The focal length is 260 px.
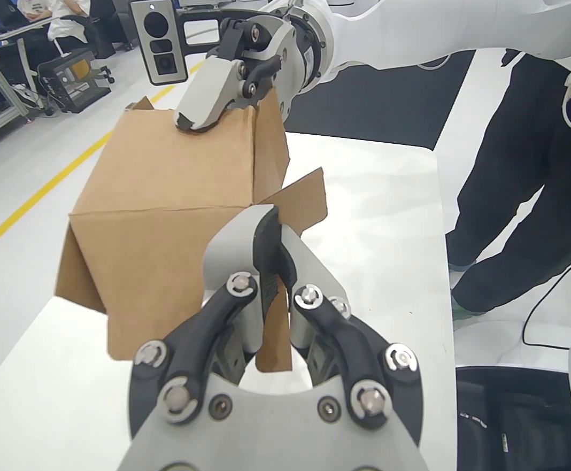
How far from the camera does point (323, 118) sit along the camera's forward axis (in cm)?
114.2

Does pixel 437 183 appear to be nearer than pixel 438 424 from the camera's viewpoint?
No

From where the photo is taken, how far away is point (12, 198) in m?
1.530

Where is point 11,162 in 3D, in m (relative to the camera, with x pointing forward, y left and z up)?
(1.777, 2.157, 0.570)

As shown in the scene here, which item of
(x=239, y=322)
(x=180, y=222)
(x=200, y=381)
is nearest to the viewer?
(x=200, y=381)

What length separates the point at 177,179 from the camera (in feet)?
0.388

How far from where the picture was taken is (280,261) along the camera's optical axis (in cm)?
11.5

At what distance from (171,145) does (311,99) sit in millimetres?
1120

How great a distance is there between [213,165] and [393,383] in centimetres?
11.2

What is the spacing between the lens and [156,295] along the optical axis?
0.396ft

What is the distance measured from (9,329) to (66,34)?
8.901 ft

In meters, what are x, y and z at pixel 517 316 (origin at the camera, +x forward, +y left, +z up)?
(0.932, -0.857, -0.301)

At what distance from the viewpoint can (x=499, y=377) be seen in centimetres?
62.4

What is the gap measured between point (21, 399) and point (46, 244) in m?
1.385

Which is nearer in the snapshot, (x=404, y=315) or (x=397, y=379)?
(x=397, y=379)

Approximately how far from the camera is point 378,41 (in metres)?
0.247

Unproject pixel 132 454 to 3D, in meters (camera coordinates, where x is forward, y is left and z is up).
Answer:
(0.050, 0.032, -0.046)

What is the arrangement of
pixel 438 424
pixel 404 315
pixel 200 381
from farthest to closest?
pixel 404 315 → pixel 438 424 → pixel 200 381

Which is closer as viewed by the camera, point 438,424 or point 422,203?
point 438,424

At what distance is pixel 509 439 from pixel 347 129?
116.1 centimetres

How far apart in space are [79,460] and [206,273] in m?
0.370

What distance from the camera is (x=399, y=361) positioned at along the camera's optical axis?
71mm

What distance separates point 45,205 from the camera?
1.479m
